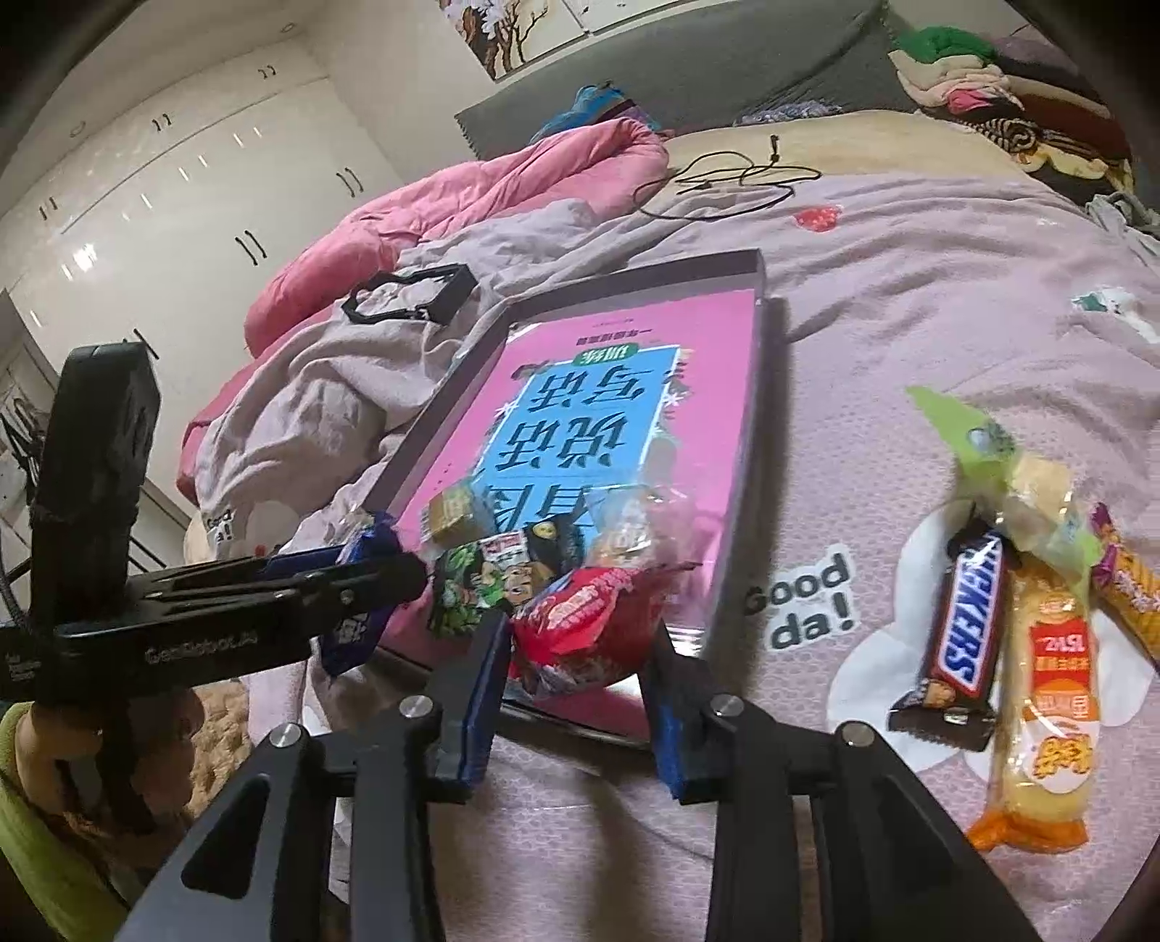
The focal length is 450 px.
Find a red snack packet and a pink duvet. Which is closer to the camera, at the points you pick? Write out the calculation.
Red snack packet: pixel (586, 632), depth ≈ 9.2 cm
Pink duvet: pixel (598, 164), depth ≈ 71.5 cm
Compare the depths: 9.2 < 71.5
Closer to the camera: red snack packet
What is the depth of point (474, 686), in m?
0.084
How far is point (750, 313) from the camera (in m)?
0.251
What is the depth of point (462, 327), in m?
0.438
